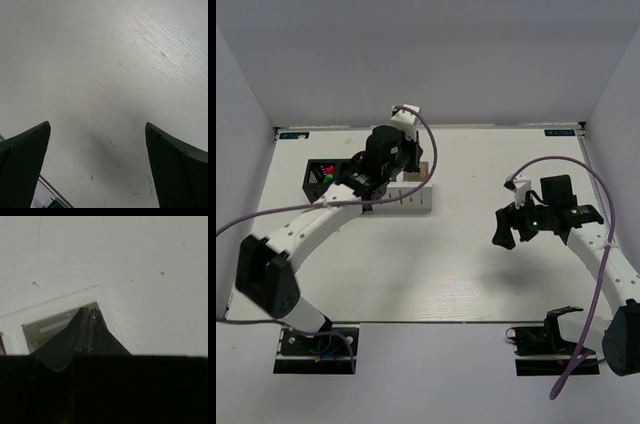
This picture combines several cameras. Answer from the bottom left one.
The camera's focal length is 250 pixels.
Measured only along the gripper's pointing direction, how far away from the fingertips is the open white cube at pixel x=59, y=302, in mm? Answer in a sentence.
The remaining forward travel before the fingers are even with the open white cube at pixel x=59, y=302 is 61 mm.

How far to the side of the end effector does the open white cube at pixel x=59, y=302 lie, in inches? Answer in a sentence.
Centering the tool tip on the open white cube at pixel x=59, y=302 calls for a sideways translation of 1.3 in left.

